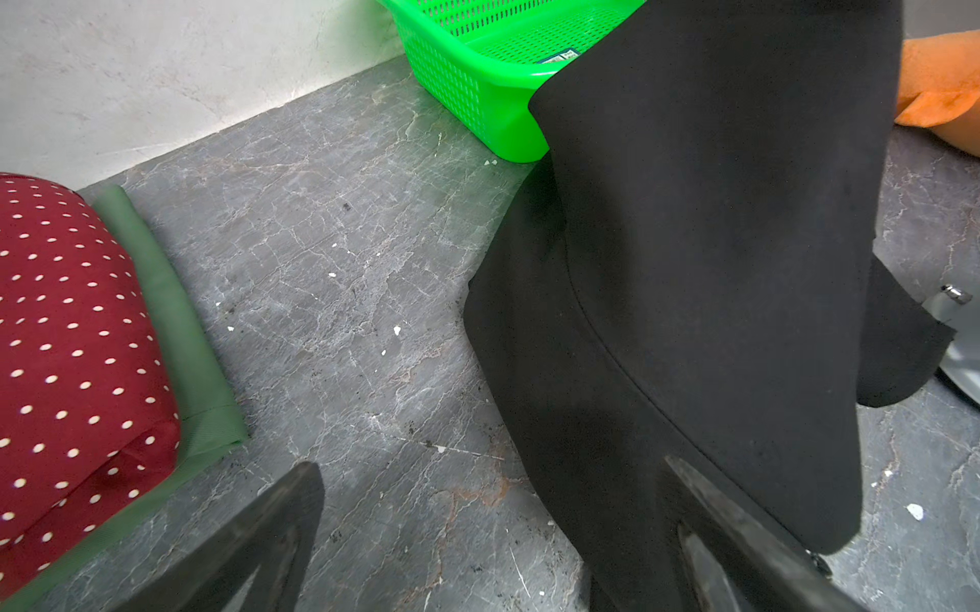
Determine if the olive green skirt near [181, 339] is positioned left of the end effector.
Yep
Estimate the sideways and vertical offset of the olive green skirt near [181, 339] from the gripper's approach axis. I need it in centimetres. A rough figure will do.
Left 19 centimetres / down 3 centimetres.
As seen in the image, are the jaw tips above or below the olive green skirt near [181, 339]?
Below.
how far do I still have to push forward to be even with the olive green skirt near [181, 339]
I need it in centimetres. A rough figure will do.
11 centimetres.
